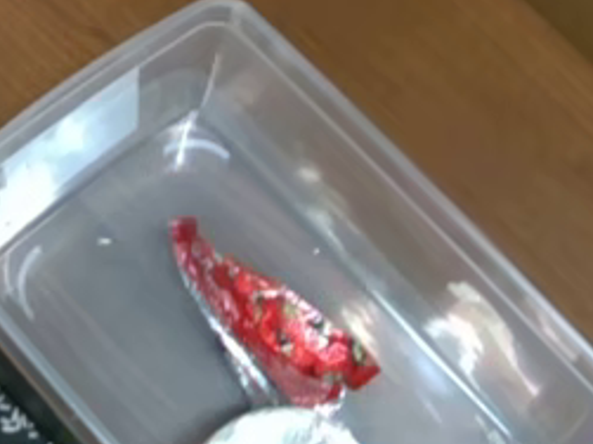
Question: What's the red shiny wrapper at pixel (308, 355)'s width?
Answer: That'd be about 0.044 metres.

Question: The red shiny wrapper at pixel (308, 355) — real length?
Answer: 0.111 metres or so.

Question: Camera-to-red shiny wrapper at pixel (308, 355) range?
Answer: It's roughly 0.402 metres from the lens.

